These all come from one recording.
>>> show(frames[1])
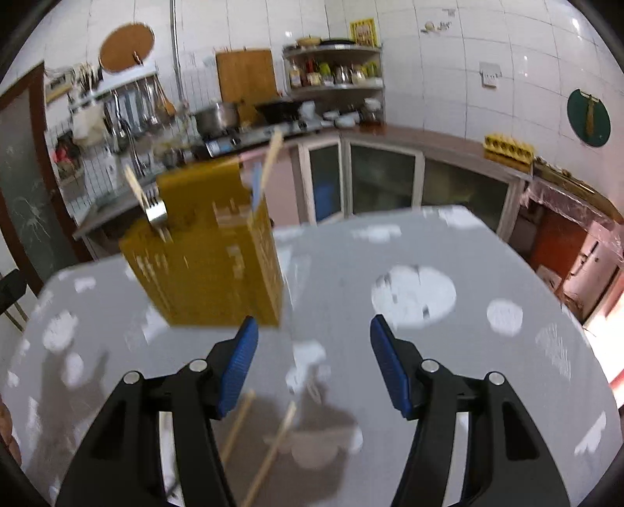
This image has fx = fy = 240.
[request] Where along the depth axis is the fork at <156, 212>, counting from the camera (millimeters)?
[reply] 235 mm
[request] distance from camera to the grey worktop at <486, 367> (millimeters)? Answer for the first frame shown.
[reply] 179 mm
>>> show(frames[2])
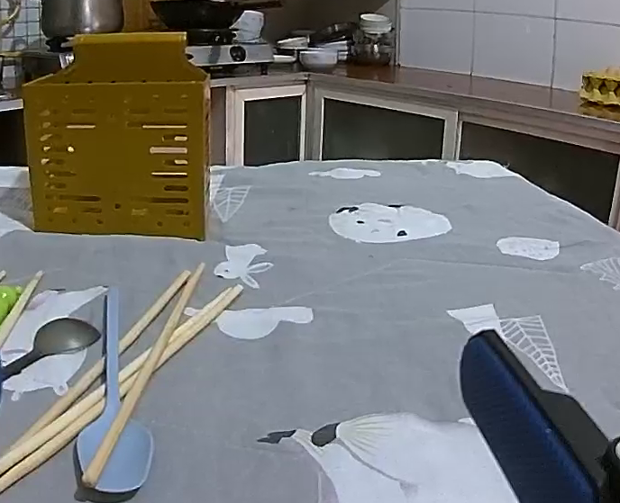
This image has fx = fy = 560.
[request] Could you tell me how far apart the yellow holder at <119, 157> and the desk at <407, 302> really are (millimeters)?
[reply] 250 mm
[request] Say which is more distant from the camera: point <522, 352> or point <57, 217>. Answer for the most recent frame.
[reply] Point <57, 217>
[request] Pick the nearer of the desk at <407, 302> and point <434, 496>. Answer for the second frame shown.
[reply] Point <434, 496>
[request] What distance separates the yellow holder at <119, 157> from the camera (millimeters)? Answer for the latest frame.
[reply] 424 mm
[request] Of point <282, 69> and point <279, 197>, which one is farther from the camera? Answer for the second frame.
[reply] Point <282, 69>
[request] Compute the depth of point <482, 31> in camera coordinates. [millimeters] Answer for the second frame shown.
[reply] 1851 mm
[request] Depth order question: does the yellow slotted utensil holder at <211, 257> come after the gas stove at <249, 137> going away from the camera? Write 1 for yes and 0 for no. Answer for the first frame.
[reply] 0
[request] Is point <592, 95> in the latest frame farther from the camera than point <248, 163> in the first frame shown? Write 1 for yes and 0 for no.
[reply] 1
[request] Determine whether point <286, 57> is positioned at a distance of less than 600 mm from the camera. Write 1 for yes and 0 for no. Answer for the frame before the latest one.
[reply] 0
